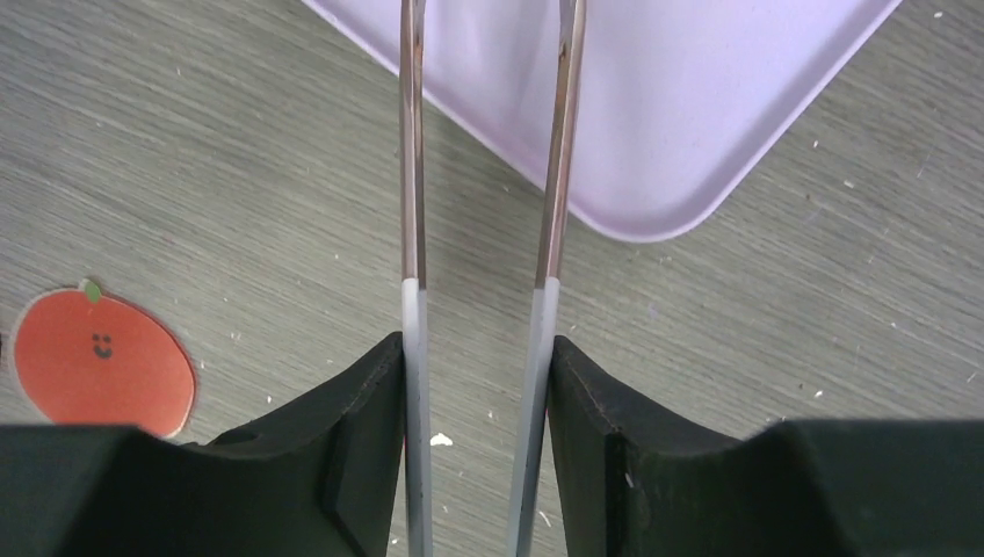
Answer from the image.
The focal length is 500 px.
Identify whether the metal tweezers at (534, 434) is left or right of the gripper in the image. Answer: Right
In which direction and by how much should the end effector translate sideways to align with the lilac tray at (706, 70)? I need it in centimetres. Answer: Right by 8.7 centimetres
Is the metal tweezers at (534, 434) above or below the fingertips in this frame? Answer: Below
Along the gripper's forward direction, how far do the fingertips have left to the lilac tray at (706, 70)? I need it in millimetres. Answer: 101 millimetres
